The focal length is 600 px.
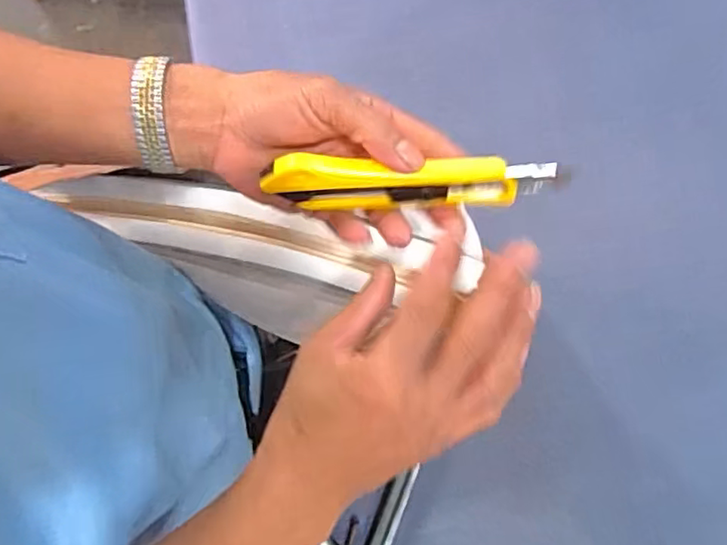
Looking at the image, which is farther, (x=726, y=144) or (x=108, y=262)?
(x=726, y=144)

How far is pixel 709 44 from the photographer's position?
0.656m

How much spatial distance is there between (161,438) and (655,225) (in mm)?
524

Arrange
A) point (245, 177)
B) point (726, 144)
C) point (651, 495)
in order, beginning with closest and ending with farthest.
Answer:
point (245, 177) < point (651, 495) < point (726, 144)

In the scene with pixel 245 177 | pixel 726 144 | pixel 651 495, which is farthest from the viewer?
pixel 726 144

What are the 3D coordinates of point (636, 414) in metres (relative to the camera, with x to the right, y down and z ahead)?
(0.270, 0.140, 0.569)

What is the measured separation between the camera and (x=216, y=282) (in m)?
0.461

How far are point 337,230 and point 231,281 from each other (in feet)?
0.296

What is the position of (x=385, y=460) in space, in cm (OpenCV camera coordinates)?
(1.1, 8.8, 28.5)

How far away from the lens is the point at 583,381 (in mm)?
579

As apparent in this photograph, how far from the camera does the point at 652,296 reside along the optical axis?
23.10 inches

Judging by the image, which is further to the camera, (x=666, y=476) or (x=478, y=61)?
(x=478, y=61)

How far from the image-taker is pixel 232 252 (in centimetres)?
45.0

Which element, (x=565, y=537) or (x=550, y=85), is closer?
(x=565, y=537)

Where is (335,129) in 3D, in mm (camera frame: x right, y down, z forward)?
(-14, -75, 315)

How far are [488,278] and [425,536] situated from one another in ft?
1.235

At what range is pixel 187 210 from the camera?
45.8 centimetres

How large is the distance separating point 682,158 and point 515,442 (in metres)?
0.370

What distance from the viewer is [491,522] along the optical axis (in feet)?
1.848

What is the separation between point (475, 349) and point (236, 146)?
0.170 m

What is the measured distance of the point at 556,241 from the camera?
0.596m

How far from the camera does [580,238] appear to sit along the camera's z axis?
1.981ft

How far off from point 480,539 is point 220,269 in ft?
1.136
